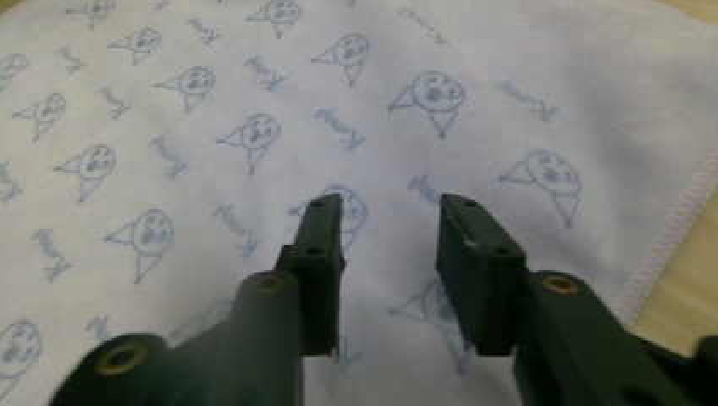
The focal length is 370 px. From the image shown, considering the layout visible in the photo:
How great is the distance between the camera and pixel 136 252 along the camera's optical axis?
161mm

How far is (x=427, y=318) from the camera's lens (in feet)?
0.429

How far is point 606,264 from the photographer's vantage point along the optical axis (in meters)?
0.129

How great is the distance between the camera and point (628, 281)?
0.128 metres

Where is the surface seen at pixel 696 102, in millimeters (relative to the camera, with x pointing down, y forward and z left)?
(-41, 149, -137)

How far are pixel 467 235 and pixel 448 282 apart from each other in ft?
0.059

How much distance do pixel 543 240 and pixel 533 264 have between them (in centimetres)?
1.3

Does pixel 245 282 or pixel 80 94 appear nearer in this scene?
pixel 245 282

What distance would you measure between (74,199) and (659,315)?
249mm

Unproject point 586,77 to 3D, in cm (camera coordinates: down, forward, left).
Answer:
(-5.6, 16.2, -10.0)

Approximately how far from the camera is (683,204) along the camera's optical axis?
13.5 cm

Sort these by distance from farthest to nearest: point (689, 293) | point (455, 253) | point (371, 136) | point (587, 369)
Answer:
point (371, 136), point (689, 293), point (455, 253), point (587, 369)

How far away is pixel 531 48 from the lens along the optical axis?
0.176m

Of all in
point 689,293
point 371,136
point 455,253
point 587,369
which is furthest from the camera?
point 371,136

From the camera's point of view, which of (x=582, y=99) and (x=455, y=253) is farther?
(x=582, y=99)

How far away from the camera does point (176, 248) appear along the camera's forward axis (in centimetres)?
15.9

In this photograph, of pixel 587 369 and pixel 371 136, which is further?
pixel 371 136

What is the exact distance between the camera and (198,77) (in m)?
0.200

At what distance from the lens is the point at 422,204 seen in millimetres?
147

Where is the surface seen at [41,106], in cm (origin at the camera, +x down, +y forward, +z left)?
(-5.6, 21.3, 18.4)

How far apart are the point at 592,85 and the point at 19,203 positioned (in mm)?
278

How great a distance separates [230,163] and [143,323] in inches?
2.97

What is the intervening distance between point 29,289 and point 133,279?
0.050 metres
